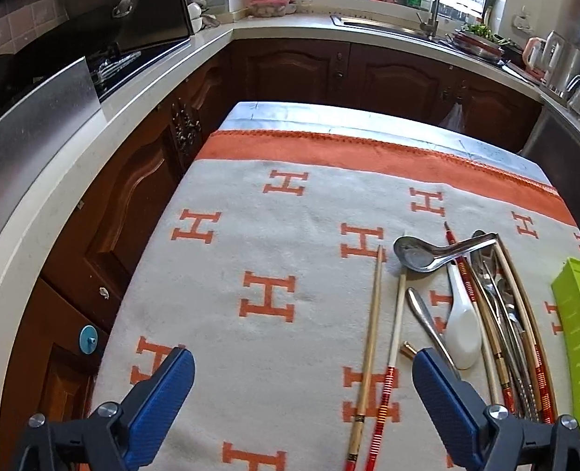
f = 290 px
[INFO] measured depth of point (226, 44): 64 cm
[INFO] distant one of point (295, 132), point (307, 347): point (295, 132)
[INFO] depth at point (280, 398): 19 cm
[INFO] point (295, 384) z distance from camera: 19 cm
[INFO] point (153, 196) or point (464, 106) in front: point (153, 196)
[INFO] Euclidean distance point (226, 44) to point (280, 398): 81 cm
